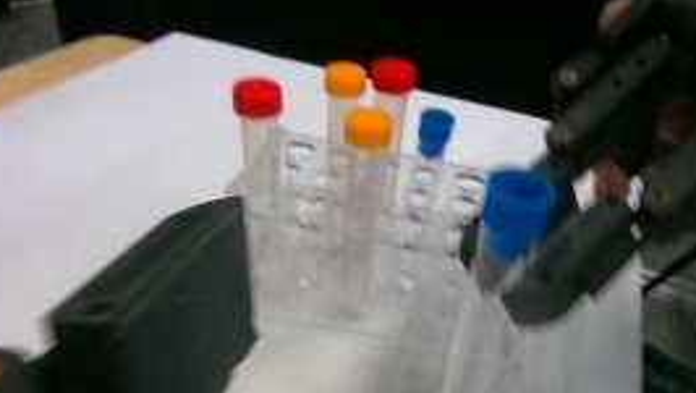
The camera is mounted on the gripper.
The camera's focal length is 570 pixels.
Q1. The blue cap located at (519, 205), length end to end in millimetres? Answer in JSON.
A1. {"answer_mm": 21}

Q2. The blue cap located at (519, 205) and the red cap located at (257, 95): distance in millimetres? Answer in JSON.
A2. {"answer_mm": 151}

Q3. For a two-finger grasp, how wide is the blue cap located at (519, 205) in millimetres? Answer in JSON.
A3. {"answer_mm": 14}

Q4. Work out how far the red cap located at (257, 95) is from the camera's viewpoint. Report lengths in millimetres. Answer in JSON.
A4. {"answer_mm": 240}

